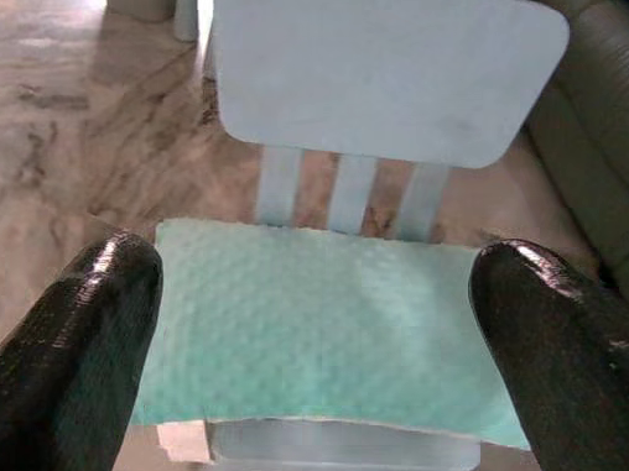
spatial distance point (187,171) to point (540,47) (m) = 0.784
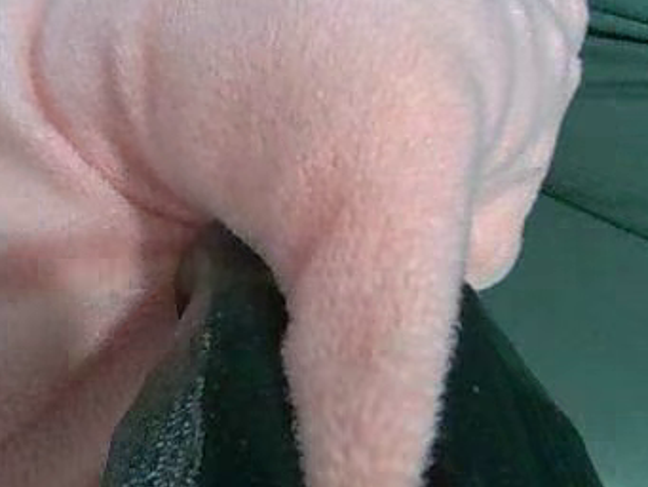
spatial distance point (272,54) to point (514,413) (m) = 0.039
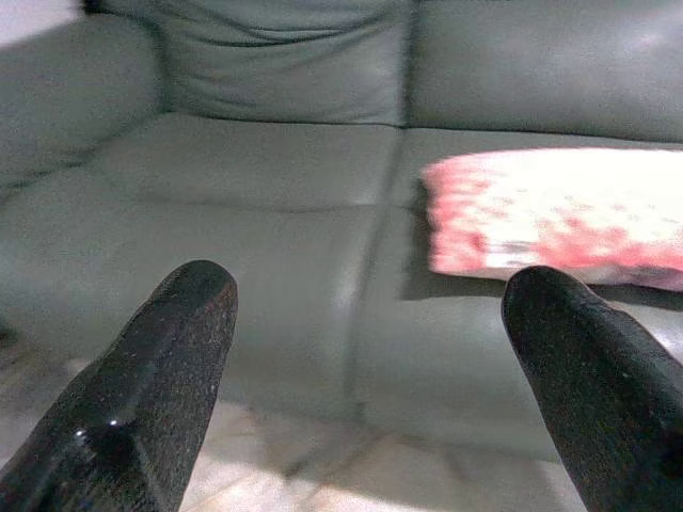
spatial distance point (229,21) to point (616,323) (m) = 0.919
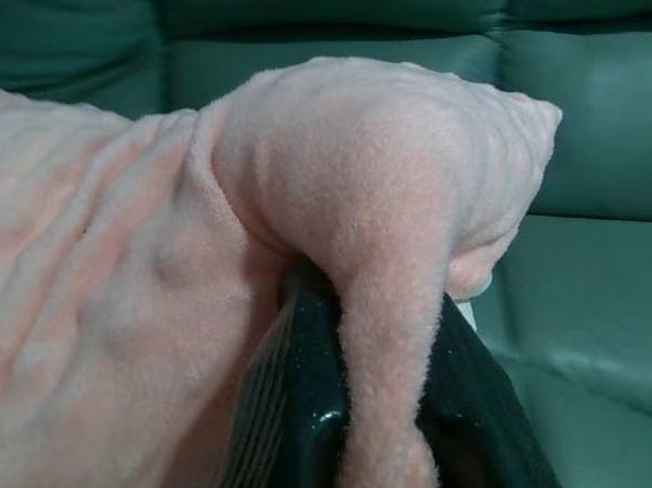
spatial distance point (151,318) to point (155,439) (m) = 0.025
